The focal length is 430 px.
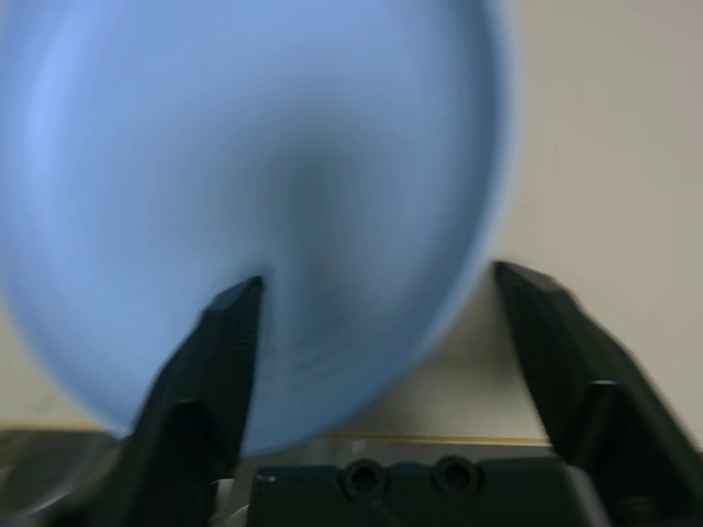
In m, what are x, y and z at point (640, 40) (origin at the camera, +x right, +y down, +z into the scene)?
(0.077, -0.058, 0.111)

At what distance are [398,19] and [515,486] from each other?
131 millimetres

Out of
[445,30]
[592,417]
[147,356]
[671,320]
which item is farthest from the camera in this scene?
[147,356]

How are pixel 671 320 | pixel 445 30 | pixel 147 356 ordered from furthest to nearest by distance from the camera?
pixel 147 356 > pixel 445 30 > pixel 671 320

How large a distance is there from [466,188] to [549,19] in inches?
2.03

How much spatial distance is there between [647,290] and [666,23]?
6.9cm

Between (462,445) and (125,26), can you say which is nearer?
(462,445)

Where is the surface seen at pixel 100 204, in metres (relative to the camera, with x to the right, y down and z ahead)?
(-0.098, -0.023, 0.169)

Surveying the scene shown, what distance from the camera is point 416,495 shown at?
60 millimetres

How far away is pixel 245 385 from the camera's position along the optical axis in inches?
4.21

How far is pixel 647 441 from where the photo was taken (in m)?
0.068

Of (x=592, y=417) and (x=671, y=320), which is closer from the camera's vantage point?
(x=592, y=417)

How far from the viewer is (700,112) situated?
0.106 metres

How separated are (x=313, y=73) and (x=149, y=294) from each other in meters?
0.101

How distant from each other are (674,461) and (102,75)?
20.7 cm

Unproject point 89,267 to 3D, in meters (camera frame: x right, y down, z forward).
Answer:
(-0.101, 0.002, 0.166)

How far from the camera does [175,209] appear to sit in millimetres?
162

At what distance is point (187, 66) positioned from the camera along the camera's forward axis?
0.158 m

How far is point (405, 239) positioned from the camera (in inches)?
5.29

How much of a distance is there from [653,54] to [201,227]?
14.7 centimetres

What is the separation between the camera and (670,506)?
2.53 inches

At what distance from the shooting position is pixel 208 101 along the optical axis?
0.512ft
